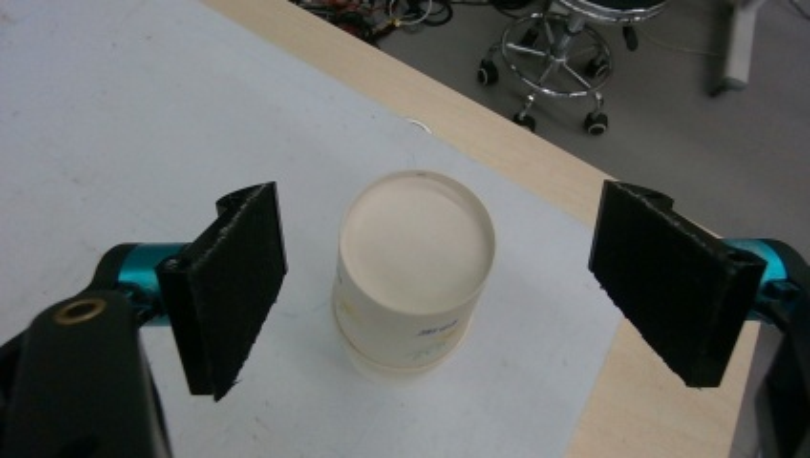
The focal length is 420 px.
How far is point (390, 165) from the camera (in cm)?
36.1
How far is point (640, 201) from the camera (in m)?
0.091
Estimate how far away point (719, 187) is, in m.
1.131
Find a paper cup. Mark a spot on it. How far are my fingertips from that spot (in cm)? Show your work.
Where the fingertips would meet: pixel (437, 252), depth ≈ 11.2 cm
Paper cup: pixel (417, 231), depth ≈ 14.2 cm
Forward = object depth − fingertip depth = 14.2 − 11.2 = 3.0 cm
Right of the fingertips ≈ -0.4 cm
Down from the fingertips ≈ -0.5 cm
Total distance = √(forward² + right² + down²) = √(3.0² + (-0.4)² + (-0.5)²) = 3.1 cm
